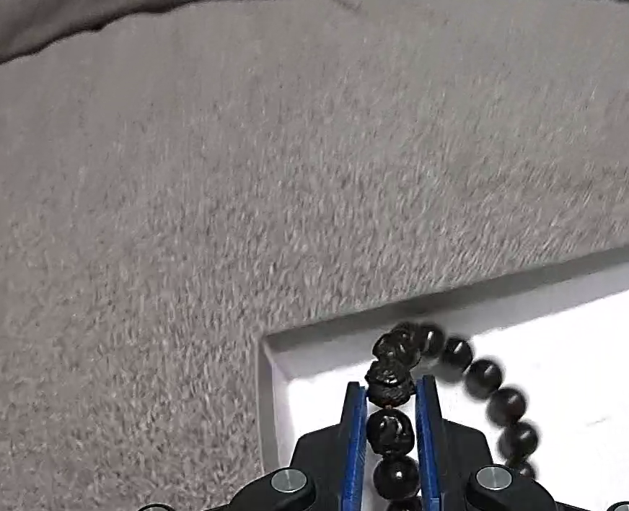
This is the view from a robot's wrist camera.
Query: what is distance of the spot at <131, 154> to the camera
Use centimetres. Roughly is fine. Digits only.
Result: 30
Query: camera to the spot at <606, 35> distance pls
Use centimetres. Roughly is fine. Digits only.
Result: 38
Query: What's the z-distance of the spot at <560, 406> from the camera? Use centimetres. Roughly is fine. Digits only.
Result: 15
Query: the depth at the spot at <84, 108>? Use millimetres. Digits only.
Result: 355
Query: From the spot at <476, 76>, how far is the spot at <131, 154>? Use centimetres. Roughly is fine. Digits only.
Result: 27
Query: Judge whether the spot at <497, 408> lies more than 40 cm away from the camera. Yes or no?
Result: no
